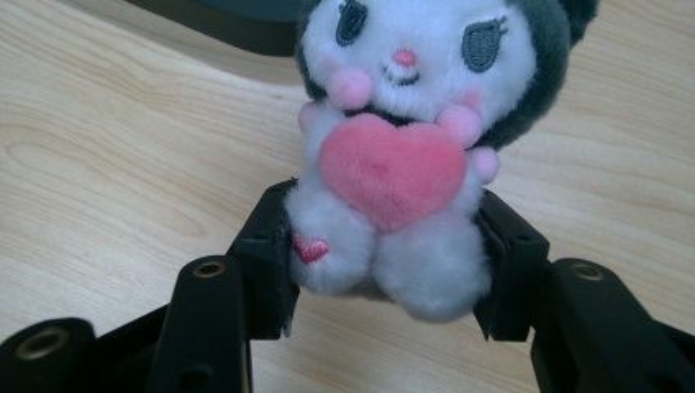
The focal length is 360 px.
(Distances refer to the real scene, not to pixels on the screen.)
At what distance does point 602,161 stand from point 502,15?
0.164 metres

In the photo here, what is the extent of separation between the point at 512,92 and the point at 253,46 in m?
0.147

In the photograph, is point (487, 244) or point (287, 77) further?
point (287, 77)

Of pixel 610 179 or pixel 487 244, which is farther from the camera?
pixel 610 179

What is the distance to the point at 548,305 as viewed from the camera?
70 millimetres

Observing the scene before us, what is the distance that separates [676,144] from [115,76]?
0.986ft

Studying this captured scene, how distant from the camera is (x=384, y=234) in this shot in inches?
2.69

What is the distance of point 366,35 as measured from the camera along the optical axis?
71 mm

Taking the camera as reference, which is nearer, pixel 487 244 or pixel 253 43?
pixel 487 244

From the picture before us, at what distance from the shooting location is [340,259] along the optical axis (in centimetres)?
7.0

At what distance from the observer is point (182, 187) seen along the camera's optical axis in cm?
17.4

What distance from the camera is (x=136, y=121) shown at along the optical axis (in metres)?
0.177

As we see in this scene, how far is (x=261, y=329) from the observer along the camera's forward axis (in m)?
0.079

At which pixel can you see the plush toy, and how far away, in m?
[402, 156], 0.062 m

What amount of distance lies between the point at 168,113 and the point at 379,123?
0.151m

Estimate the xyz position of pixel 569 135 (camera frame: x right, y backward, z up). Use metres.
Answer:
(0.121, -0.191, 0.034)

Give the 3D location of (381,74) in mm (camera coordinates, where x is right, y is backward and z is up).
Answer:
(7, -70, 24)

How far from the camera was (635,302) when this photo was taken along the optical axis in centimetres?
6.1
